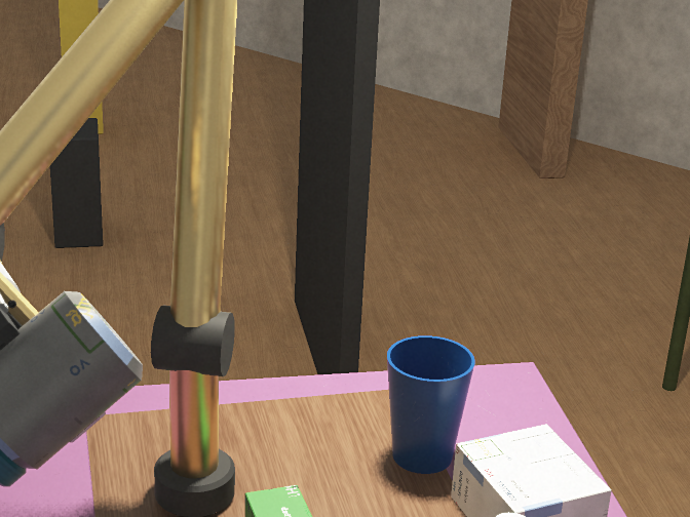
How far does the cup seen at <427, 401> lie from the point of view of this shot?
A: 72.6 centimeters
B: 119.2 centimeters
-> B
Could you tell me how far apart the spot at <206, 318> and the spot at <143, 284> really are?
A: 185.0 centimeters
B: 343.1 centimeters
-> A
How distant is the cup seen at <427, 401> from the jar seen at <39, 390>?
A: 26.7 centimeters
B: 115.2 centimeters
C: 55.4 centimeters
-> C
Distance of the box seen at <526, 477> from the lens?
A: 30.4 centimeters
B: 114.0 centimeters
C: 47.2 centimeters
D: 73.4 centimeters
-> B
